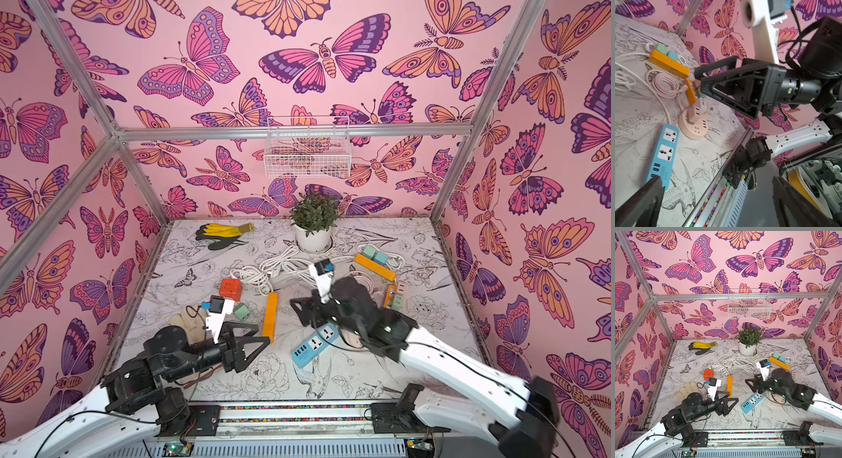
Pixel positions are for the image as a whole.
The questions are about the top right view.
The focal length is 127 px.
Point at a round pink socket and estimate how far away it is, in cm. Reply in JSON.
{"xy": [693, 129], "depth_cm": 41.5}
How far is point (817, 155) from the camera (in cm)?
62.4
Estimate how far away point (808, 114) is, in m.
0.615
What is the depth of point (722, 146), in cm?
51.0
